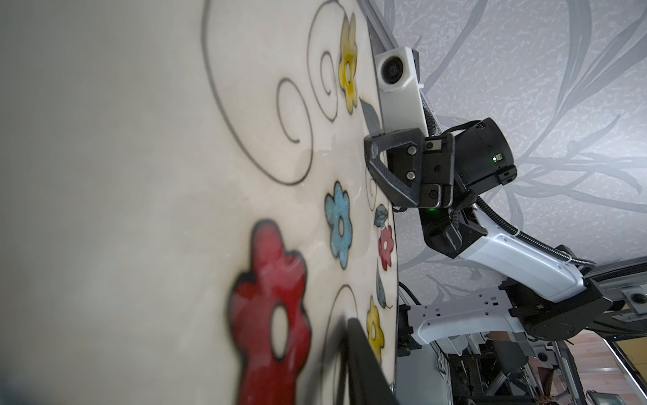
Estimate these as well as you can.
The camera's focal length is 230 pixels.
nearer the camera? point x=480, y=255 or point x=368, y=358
Point x=368, y=358
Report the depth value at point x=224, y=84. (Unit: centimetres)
4.8cm
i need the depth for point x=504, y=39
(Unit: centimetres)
53.0cm
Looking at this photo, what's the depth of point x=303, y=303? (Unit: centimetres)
7.2cm
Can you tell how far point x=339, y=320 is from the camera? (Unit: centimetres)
9.0cm
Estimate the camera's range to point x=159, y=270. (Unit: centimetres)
3.9cm
